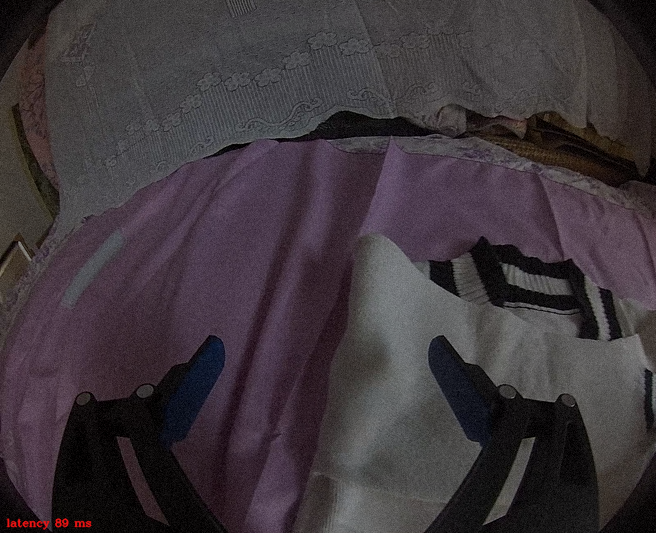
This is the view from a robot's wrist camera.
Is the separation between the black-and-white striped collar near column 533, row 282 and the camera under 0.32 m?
yes
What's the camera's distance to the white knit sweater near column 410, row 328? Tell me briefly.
Looks like 0.152 m.
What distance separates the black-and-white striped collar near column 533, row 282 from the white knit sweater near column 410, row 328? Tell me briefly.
About 0.140 m apart.
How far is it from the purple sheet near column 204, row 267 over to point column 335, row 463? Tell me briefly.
About 0.196 m apart.
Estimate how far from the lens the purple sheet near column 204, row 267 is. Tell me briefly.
Around 0.220 m.
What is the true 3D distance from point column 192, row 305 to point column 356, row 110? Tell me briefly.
0.440 m
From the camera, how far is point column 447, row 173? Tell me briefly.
About 0.284 m from the camera.
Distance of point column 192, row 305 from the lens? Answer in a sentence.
Point column 192, row 305 sits about 0.188 m away.
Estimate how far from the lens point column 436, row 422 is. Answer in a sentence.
Its depth is about 0.115 m.
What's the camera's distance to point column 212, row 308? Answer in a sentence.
Its depth is about 0.186 m.
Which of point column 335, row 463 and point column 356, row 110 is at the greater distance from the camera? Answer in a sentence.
Point column 356, row 110 is more distant.
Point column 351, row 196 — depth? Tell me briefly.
Looks like 0.274 m.
